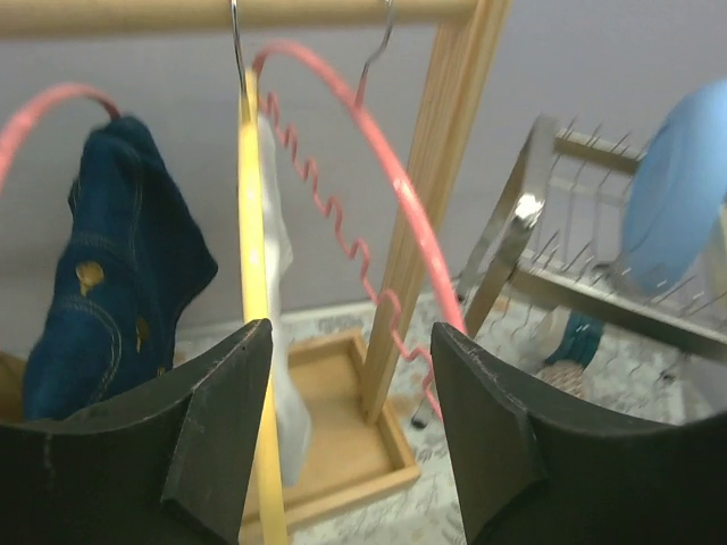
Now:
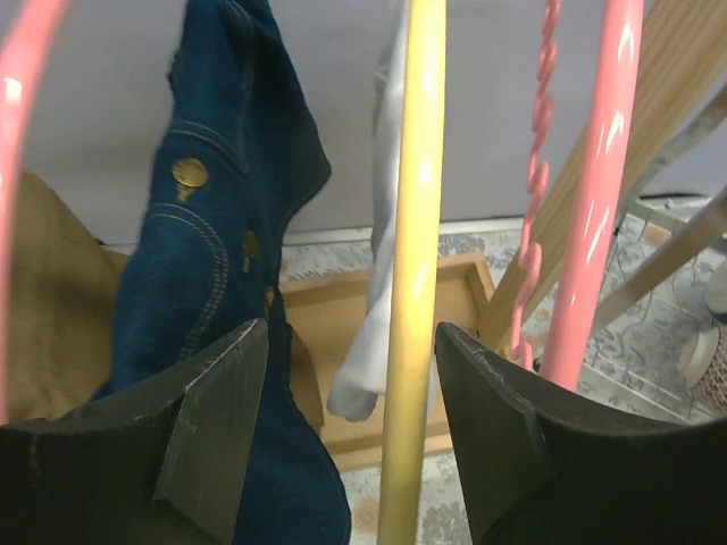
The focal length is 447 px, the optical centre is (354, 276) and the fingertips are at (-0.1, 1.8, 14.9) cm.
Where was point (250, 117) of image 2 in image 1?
[140, 229]
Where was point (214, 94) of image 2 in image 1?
[109, 212]
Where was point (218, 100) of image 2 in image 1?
[112, 216]
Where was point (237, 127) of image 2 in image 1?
[129, 237]
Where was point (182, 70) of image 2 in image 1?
[81, 194]
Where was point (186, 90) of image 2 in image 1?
[85, 209]
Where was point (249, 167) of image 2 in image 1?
[140, 267]
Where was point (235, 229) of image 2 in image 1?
[128, 316]
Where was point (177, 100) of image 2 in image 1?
[76, 218]
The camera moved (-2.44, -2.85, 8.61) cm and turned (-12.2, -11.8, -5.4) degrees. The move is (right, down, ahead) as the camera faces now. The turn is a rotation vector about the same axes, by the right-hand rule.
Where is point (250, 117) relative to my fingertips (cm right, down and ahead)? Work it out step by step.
Same point in image 1: (140, 229)
Lens distortion: small
Without the rotation = (140, 229) rotated by (12.2, 11.8, 5.4) degrees = (247, 120)
Disparity in x = 247 - 250 = -3 px, too small to triangulate
Depth by eye ≈ 33.9 cm
Right of the camera = (x - centre x) × depth / focal length = (250 - 354) × 33.9 / 447 = -7.9 cm
Down from the camera = (y - centre y) × depth / focal length = (117 - 276) × 33.9 / 447 = -12.1 cm
From the fingertips = (right, down, depth) - fingertips = (-7.9, -12.1, 33.9) - (-0.1, 1.8, 14.9) = (-7.8, -13.9, 19.0) cm
Between the fingers? no
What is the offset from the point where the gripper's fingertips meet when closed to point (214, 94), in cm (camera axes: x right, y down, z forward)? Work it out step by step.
Same point in image 1: (109, 212)
Lens distortion: small
Without the rotation = (109, 212) rotated by (12.2, 11.8, 5.4) degrees = (219, 102)
Disparity in y = 102 - 94 = 8 px, too small to triangulate
Depth by eye ≈ 27.0 cm
Right of the camera ≈ -8.6 cm
Down from the camera ≈ -11.1 cm
From the fingertips = (right, down, depth) - fingertips = (-8.6, -11.1, 27.0) - (-0.1, 1.8, 14.9) = (-8.5, -12.9, 12.1) cm
Between the fingers? no
